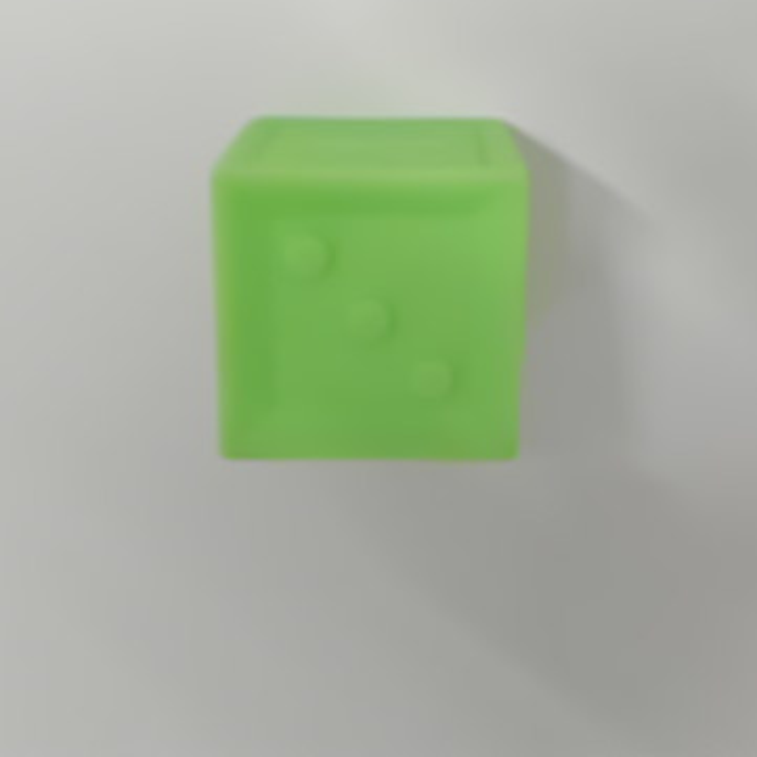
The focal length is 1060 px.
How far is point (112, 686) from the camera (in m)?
0.254
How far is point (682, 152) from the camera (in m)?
0.220
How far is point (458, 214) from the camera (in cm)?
16.6
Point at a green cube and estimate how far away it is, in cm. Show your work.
Pixel: (370, 238)
Edge pixels: (217, 288), (523, 288)
Span in the image = 523 - 217 = 306 px
Physical span ≈ 4.9 cm
Distance from the camera = focal length × physical span / span in the image = 1060 × 4.9 / 306 = 17.0 cm
